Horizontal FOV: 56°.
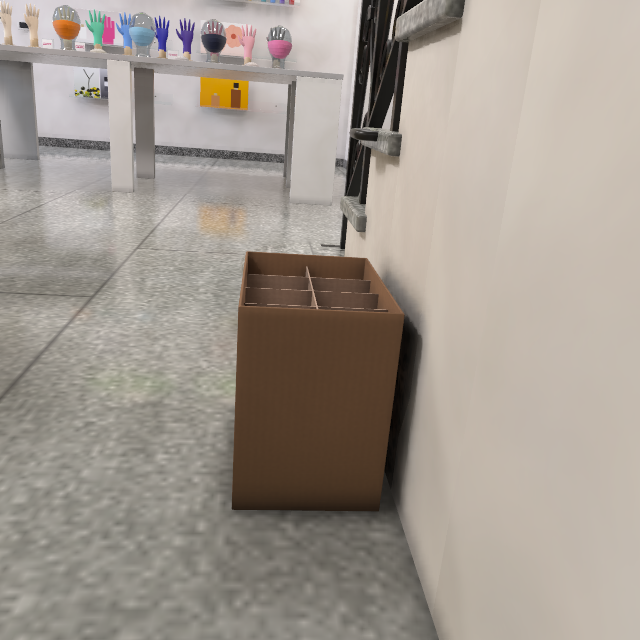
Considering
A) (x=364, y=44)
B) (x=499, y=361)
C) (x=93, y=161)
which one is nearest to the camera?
(x=499, y=361)

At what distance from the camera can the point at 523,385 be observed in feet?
1.57

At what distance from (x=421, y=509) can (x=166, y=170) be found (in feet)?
14.42

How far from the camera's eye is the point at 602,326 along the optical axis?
374 mm

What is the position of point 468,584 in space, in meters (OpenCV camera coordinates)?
(0.143, 0.254, 0.578)

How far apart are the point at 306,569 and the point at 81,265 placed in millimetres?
1512

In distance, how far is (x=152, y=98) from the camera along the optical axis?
3.98 meters

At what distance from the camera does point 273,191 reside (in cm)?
401.6

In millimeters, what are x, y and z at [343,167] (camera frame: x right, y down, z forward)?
(240, -1557, 6139)

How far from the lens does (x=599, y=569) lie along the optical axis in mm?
365

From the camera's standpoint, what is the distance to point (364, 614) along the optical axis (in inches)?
26.88

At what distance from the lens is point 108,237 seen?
2.37 metres

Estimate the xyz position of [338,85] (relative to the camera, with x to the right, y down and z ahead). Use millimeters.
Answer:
(104, -1322, 3389)

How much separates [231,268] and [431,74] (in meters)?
1.36

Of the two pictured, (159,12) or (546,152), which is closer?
(546,152)

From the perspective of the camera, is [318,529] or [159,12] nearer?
[318,529]

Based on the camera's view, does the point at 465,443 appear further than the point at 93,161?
No

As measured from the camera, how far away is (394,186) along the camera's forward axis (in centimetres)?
98.1

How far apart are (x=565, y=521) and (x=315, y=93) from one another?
3.31 m

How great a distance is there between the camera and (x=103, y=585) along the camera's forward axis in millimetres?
693

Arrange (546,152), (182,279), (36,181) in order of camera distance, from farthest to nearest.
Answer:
(36,181) → (182,279) → (546,152)

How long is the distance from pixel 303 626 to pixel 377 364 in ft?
1.04

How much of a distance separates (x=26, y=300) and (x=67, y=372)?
1.636 ft
